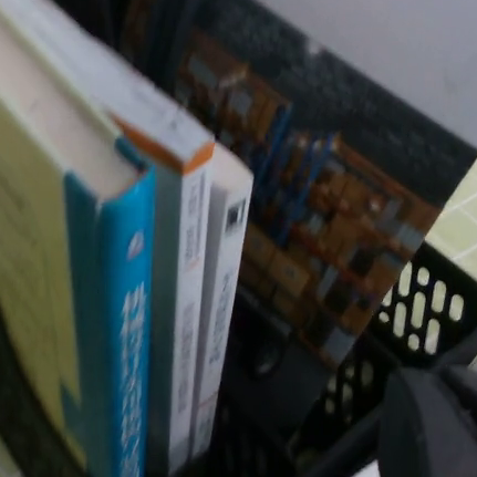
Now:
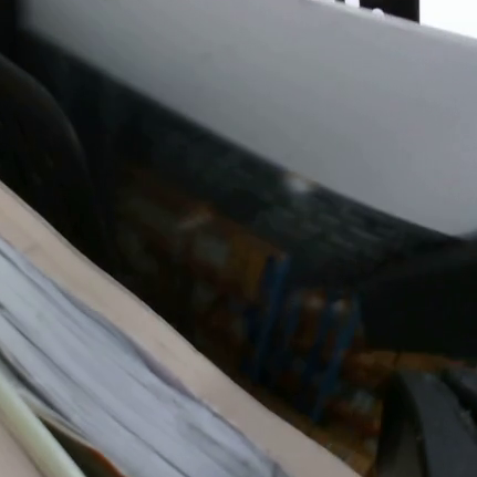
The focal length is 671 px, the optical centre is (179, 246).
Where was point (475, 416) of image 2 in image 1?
on the gripper
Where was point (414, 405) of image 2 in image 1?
on the gripper
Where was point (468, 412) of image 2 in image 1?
on the gripper
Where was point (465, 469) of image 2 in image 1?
on the gripper
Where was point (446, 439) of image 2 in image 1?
on the gripper
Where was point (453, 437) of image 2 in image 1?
on the gripper
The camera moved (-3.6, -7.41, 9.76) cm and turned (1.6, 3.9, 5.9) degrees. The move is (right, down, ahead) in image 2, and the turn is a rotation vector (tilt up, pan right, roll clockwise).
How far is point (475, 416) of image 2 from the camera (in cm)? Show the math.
In image 1: it moves with the camera, so can't triangulate
Depth by eye ~ 9.7 cm
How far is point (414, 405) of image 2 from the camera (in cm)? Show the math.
In image 1: it moves with the camera, so can't triangulate
Depth by eye ~ 9.8 cm
